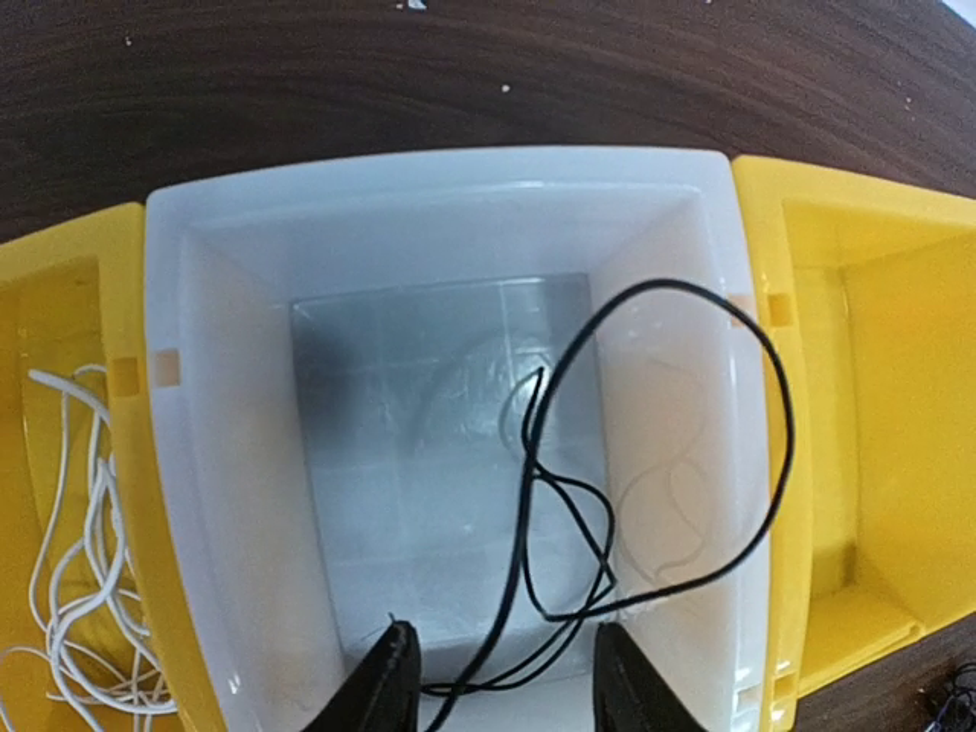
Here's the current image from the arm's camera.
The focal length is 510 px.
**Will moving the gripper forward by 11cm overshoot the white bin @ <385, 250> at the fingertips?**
yep

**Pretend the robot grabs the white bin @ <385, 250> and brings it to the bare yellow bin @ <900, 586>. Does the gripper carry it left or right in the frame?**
right

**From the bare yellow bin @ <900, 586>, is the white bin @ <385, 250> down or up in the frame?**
up

